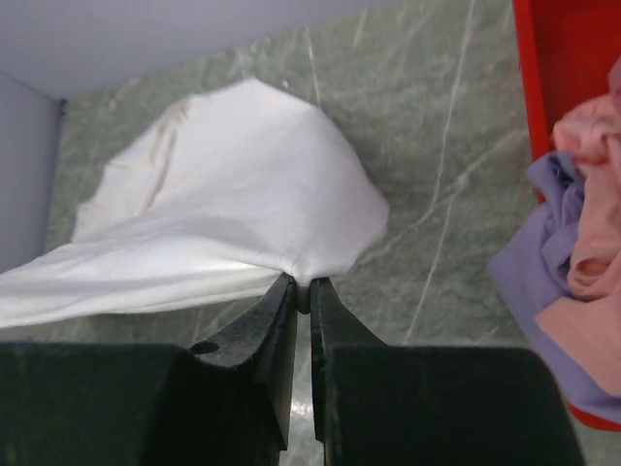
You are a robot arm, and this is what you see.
(1) Please report the distance between the lens and the lavender t-shirt at [543, 282]. (in cm)
Solution: That's 31.9 cm.
(2) Depth-wise, the red plastic bin at [558, 58] or the dusty pink t-shirt at [592, 244]: which comes first?
Solution: The dusty pink t-shirt sits closer.
(3) Camera-to-surface at [443, 389] range? (in cm)
Solution: It's about 3.1 cm away.
(4) how far between the surface at [571, 289] and the dusty pink t-shirt at [592, 244]
(in cm)
Solution: Best guess: 4.0 cm.
(5) I need the depth offset of the surface at [478, 326] relative to the surface at [571, 289], please. (in cm)
Solution: I'd say 11.1 cm.
